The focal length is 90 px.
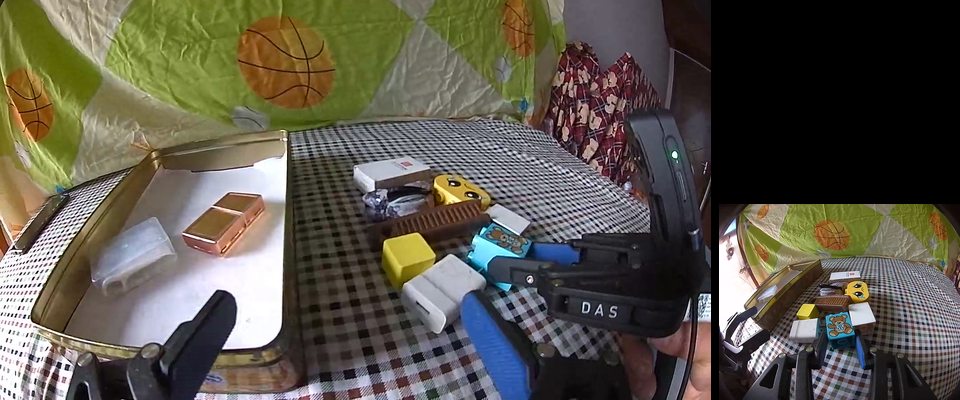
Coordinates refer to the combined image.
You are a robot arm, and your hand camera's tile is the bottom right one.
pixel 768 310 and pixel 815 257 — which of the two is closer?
pixel 768 310

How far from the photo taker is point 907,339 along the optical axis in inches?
4.27

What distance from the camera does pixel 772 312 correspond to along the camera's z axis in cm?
16.0

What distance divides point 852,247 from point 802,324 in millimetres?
362

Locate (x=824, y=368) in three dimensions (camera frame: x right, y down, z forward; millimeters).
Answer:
(-22, 82, 105)

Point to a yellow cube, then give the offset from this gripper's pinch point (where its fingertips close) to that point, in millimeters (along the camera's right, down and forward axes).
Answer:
[808, 312], offset (-56, -29, 22)

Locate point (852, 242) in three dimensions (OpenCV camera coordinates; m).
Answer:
(0.048, -0.272, 0.317)

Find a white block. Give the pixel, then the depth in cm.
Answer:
[861,315], 12.0 cm

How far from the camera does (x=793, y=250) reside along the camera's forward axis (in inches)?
15.51

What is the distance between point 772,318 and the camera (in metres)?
0.163

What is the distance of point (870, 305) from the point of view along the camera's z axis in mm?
172

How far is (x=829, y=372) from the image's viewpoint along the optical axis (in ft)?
0.328

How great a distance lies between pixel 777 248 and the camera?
37.5cm

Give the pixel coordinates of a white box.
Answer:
(844, 276)

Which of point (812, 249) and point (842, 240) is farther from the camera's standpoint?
point (812, 249)

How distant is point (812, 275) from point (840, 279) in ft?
0.363

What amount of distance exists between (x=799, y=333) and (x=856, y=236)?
1.274 ft

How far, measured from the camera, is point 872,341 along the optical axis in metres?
0.121

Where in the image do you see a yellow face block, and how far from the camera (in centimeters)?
(858, 292), 15.4 centimeters

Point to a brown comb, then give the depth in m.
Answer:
[832, 303], 0.145 m

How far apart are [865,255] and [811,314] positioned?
0.359 metres

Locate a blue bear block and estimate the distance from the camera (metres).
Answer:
(839, 329), 0.109 metres

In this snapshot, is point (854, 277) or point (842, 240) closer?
point (854, 277)
